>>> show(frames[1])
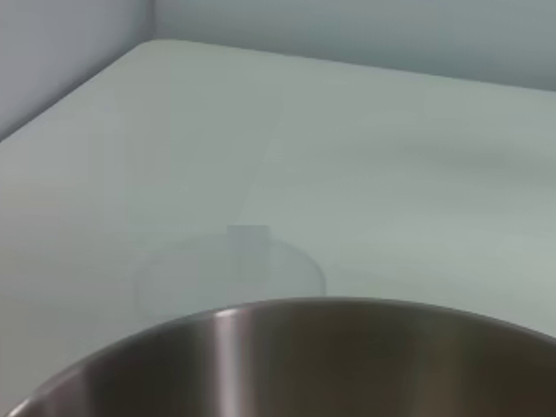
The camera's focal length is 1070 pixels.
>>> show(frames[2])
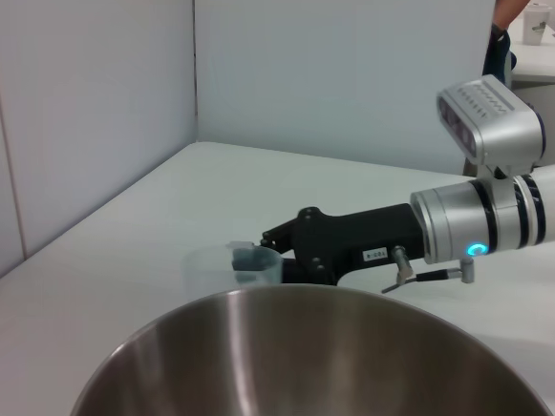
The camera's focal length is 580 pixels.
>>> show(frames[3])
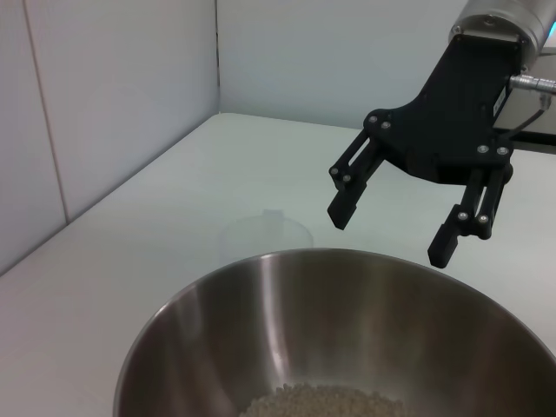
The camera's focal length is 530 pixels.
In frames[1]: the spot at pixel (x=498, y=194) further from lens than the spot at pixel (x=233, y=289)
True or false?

true

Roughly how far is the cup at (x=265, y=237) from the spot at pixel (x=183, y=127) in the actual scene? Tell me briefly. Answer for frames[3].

About 299 mm, straight-line.

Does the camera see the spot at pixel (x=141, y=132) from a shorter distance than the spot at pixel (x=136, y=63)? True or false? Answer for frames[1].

true

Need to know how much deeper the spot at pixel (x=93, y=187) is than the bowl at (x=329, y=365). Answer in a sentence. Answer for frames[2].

My estimate is 277 mm.

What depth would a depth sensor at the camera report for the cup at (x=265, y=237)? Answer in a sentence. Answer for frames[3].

It's about 536 mm away.

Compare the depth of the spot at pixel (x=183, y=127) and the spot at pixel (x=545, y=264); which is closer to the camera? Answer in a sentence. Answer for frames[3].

Pretty sure it's the spot at pixel (x=545, y=264).

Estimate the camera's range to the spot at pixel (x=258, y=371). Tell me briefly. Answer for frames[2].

365 mm, roughly.

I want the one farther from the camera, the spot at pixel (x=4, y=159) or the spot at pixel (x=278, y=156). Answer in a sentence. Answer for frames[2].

The spot at pixel (x=278, y=156) lies farther out.

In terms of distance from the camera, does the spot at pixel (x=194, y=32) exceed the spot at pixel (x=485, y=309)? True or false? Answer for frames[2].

true

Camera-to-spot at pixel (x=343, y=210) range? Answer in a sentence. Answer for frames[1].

The spot at pixel (x=343, y=210) sits about 613 mm away.

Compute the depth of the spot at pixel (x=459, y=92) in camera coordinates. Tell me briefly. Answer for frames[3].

310 mm or so.

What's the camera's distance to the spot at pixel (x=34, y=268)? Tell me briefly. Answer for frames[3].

Looks like 484 mm.

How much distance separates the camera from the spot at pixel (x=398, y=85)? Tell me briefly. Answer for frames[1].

Approximately 790 mm.

